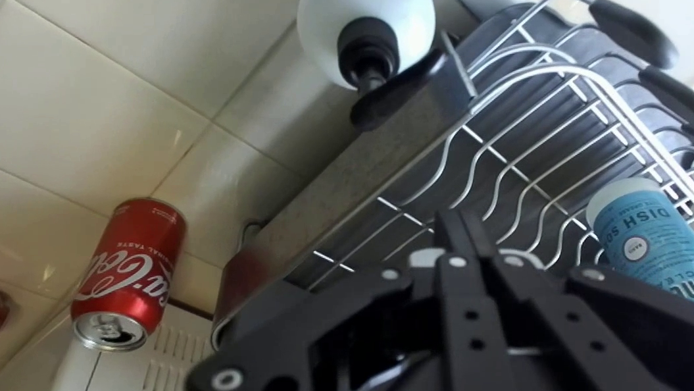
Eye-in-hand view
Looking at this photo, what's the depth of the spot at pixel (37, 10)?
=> roughly 0.329 m
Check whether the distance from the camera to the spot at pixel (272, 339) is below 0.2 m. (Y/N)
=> Y
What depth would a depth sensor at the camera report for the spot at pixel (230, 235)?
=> roughly 0.484 m
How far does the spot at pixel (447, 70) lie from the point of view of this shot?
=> roughly 0.292 m
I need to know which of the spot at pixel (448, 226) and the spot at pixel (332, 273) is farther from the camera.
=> the spot at pixel (332, 273)
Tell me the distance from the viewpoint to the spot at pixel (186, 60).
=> roughly 0.358 m
